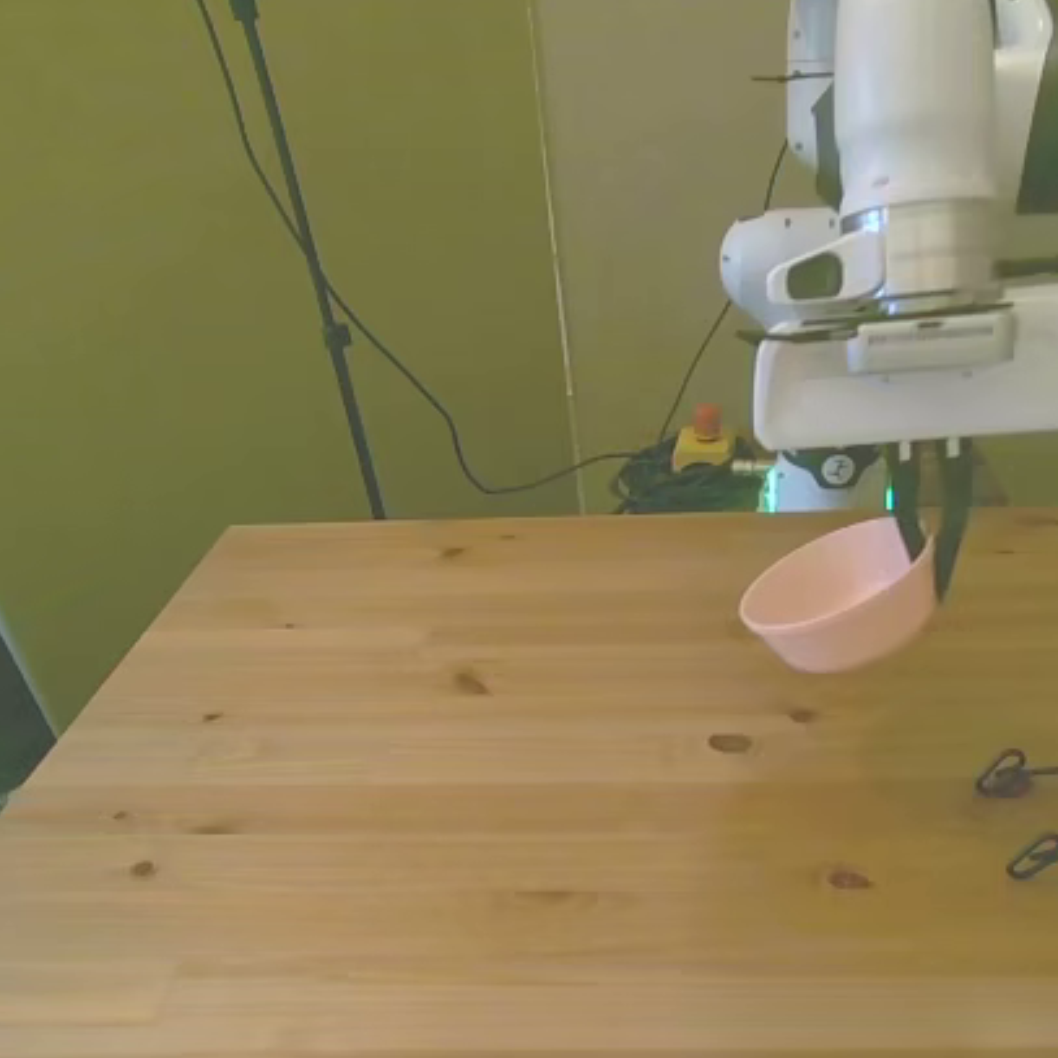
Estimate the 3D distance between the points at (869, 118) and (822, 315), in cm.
10.2
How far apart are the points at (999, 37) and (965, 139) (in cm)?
18.7
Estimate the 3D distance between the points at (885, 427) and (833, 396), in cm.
3.5
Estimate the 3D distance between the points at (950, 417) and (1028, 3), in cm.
28.2
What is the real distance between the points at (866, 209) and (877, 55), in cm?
7.3
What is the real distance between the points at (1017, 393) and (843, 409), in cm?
9.6
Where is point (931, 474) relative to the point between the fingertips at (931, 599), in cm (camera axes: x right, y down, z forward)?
-0.7, -7.3, -2.8
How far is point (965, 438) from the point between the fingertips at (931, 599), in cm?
10.0
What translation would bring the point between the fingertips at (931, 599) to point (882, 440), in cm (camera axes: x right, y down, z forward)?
-3.6, -9.2, -3.3
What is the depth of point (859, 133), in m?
0.542
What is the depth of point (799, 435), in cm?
60.0
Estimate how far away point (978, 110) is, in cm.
53.6
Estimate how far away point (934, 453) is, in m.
0.596
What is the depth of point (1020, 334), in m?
0.568
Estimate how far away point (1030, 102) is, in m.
0.594
